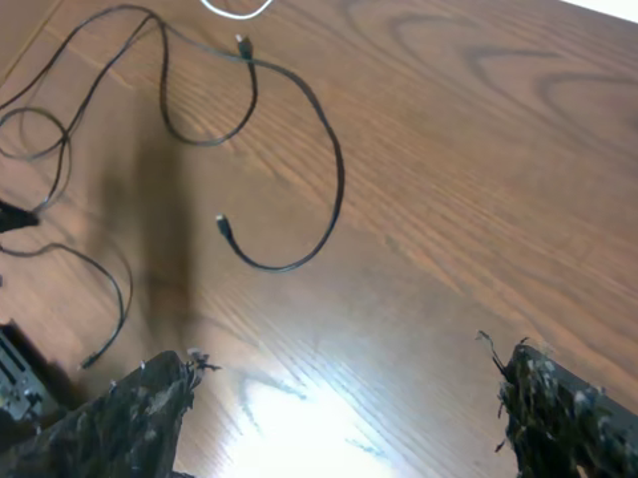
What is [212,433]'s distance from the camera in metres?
0.50

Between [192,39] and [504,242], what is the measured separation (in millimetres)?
542

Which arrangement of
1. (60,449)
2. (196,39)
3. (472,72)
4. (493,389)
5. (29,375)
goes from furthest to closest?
(196,39), (29,375), (472,72), (493,389), (60,449)

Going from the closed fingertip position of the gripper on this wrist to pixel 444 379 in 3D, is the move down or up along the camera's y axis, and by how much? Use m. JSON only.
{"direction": "down", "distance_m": 0.107}

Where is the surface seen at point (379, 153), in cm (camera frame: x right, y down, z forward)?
(7.3, -10.2, 51.2)

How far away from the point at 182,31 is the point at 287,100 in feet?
0.79

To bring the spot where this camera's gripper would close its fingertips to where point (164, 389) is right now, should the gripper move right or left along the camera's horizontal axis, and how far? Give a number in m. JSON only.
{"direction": "left", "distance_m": 0.035}

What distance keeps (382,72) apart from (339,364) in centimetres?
35.7

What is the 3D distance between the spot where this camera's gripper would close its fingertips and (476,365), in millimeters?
373

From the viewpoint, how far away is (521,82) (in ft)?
1.55

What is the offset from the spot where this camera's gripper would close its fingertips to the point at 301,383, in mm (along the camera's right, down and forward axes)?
(-24, 125, 384)

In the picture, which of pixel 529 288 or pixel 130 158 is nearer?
pixel 529 288

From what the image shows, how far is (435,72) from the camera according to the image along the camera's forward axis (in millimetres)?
512

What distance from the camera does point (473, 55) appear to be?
1.641 ft

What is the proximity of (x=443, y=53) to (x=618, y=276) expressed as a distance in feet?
1.04

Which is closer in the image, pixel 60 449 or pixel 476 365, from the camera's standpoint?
pixel 60 449

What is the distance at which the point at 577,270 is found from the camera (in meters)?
0.41

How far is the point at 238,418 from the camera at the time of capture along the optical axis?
0.49m

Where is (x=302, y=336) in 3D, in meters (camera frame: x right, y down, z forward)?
(-0.018, 0.111, 0.491)

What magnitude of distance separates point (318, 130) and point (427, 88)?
14.3cm

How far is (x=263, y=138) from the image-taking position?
57.2 centimetres

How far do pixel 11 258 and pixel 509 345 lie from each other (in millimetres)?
715

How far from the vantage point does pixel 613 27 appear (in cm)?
45.3

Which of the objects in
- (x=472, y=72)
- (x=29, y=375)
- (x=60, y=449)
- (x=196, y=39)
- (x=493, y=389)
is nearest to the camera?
(x=60, y=449)

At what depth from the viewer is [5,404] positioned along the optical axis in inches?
22.81

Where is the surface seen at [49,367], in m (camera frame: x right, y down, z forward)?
(-0.367, 0.176, 0.603)

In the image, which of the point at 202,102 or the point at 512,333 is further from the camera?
the point at 202,102
